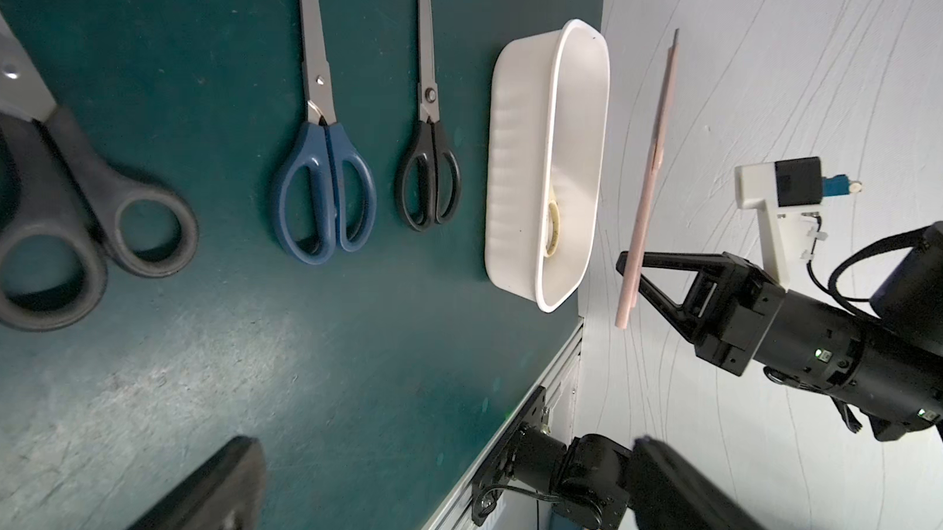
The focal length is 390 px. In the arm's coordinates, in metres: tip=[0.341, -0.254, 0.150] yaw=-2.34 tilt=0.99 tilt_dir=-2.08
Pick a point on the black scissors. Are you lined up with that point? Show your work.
Black scissors: pixel (428, 150)
Where the gripper would land if it went straight down: (184, 315)
Gap right in the image ≈ 0.162 m
Gap up in the image ≈ 0.060 m
Image right, in the arm's axes = (cos(yaw), sin(yaw)) = (cos(-2.34), sin(-2.34)) = (-0.696, -0.718)
Image up, in the arm's axes = (-sin(yaw), cos(yaw)) = (0.718, -0.696)
Move = gap right · image right + gap up · image up = 0.162 · (-0.696, -0.718) + 0.060 · (0.718, -0.696) = (-0.070, -0.158) m
New position = tip + move = (0.341, -0.254) + (-0.070, -0.158) = (0.271, -0.412) m
Distance to move = √((-0.070)² + (-0.158)²) = 0.173 m
Lined up (within 0.02 m)? 0.173 ≥ 0.02, so no
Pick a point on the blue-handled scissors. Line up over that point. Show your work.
Blue-handled scissors: pixel (322, 152)
Where the gripper would land if it went straight down: (184, 315)
Gap right in the image ≈ 0.070 m
Gap up in the image ≈ 0.063 m
Image right, in the arm's axes = (cos(yaw), sin(yaw)) = (cos(-2.34), sin(-2.34)) = (-0.696, -0.718)
Image up, in the arm's axes = (-sin(yaw), cos(yaw)) = (0.718, -0.696)
Move = gap right · image right + gap up · image up = 0.070 · (-0.696, -0.718) + 0.063 · (0.718, -0.696) = (-0.003, -0.094) m
New position = tip + move = (0.341, -0.254) + (-0.003, -0.094) = (0.338, -0.348) m
Distance to move = √((-0.003)² + (-0.094)²) = 0.094 m
Lined up before the move (within 0.02 m)? 0.094 ≥ 0.02, so no
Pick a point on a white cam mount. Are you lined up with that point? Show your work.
White cam mount: pixel (783, 188)
Where the gripper would land if it went straight down: (184, 315)
Gap right in the image ≈ 0.295 m
Gap up in the image ≈ 0.036 m
Image right, in the arm's axes = (cos(yaw), sin(yaw)) = (cos(-2.34), sin(-2.34)) = (-0.696, -0.718)
Image up, in the arm's axes = (-sin(yaw), cos(yaw)) = (0.718, -0.696)
Move = gap right · image right + gap up · image up = 0.295 · (-0.696, -0.718) + 0.036 · (0.718, -0.696) = (-0.179, -0.237) m
New position = tip + move = (0.341, -0.254) + (-0.179, -0.237) = (0.162, -0.491) m
Distance to move = √((-0.179)² + (-0.237)²) = 0.297 m
Lined up (within 0.02 m)? 0.297 ≥ 0.02, so no
